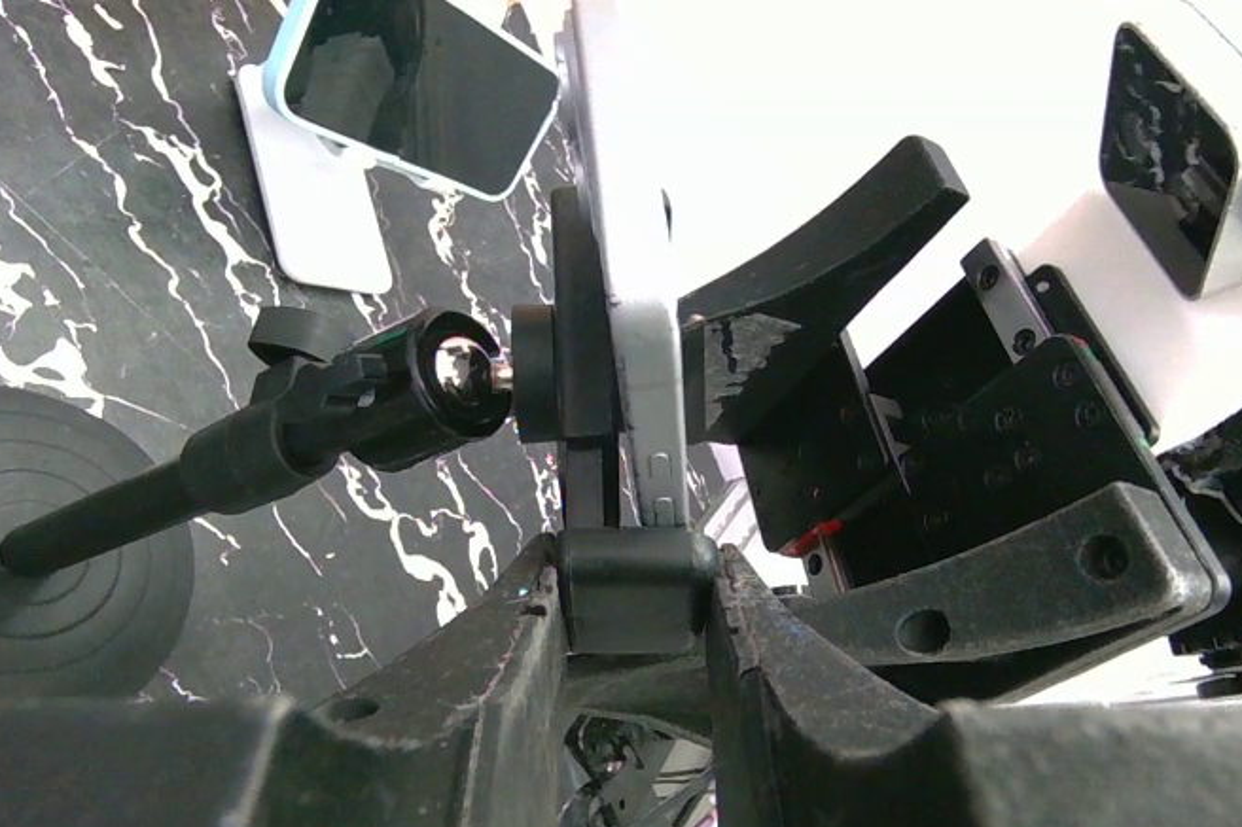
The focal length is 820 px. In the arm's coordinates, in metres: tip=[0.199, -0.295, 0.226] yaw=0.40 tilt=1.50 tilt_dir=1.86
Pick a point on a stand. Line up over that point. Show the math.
Stand: at (311, 178)
Spot straight below the gripper: (35, 718)
Gap right in the image ≈ 0.022 m
Gap up in the image ≈ 0.265 m
Image right, in the arm's axes = (cos(yaw), sin(yaw)) = (cos(0.40), sin(0.40)) = (0.921, 0.389)
Image up, in the arm's axes = (-sin(yaw), cos(yaw)) = (-0.389, 0.921)
Move = gap right × image right + gap up × image up = 0.022 × (0.921, 0.389) + 0.265 × (-0.389, 0.921) = (-0.083, 0.253) m
Goal = tip + move = (0.199, -0.295) + (-0.083, 0.253) = (0.116, -0.042) m
Distance to move = √((-0.083)² + 0.253²) = 0.266 m
Already lined up (within 0.02 m)? 0.266 ≥ 0.02, so no
